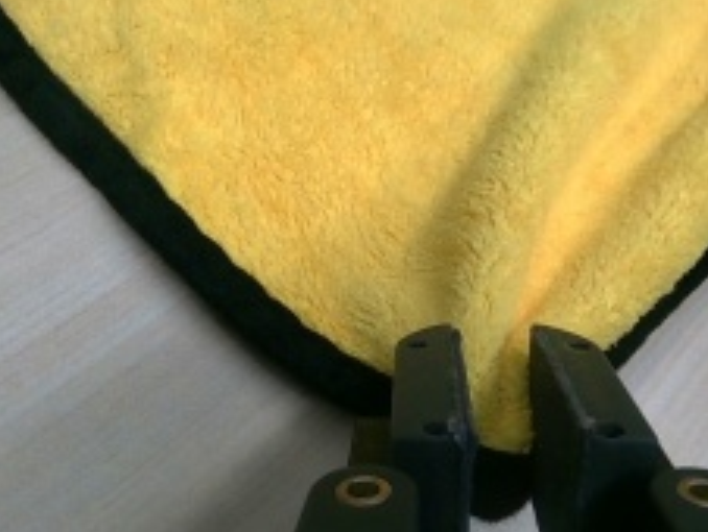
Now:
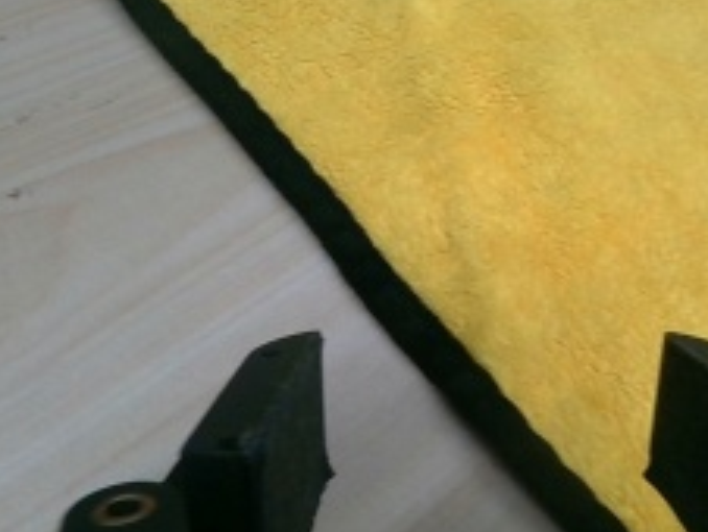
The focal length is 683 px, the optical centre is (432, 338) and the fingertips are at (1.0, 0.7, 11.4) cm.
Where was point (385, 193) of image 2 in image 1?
out of view
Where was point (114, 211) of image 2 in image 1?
out of view
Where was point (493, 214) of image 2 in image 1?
[175, 20]
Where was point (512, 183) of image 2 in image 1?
out of view
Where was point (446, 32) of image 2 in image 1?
out of view
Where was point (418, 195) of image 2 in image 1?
out of view
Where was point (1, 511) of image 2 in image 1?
out of view
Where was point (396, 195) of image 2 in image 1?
out of view
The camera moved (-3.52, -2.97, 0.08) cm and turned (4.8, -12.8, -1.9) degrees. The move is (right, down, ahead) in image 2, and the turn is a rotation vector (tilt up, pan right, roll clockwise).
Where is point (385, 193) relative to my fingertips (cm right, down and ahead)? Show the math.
In image 1: out of view, so can't triangulate
Depth ≈ 17.2 cm
Right of the camera = (x - centre x) · depth / focal length = (385 - 432) · 17.2 / 683 = -1.2 cm
Down from the camera = (y - centre y) · depth / focal length = (193 - 338) · 17.2 / 683 = -3.7 cm
Offset = (right, down, depth) - fingertips = (-1.2, -3.7, 17.2) - (1.0, 0.7, 11.4) = (-2.2, -4.4, 5.8) cm
Between the fingers? no
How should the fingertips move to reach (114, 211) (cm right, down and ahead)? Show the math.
In image 1: out of view, so can't triangulate
Depth ≈ 16.3 cm
Right of the camera = (x - centre x) · depth / focal length = (114 - 432) · 16.3 / 683 = -7.6 cm
Down from the camera = (y - centre y) · depth / focal length = (211 - 338) · 16.3 / 683 = -3.0 cm
Offset = (right, down, depth) - fingertips = (-7.6, -3.0, 16.3) - (1.0, 0.7, 11.4) = (-8.6, -3.7, 4.9) cm
Between the fingers? no
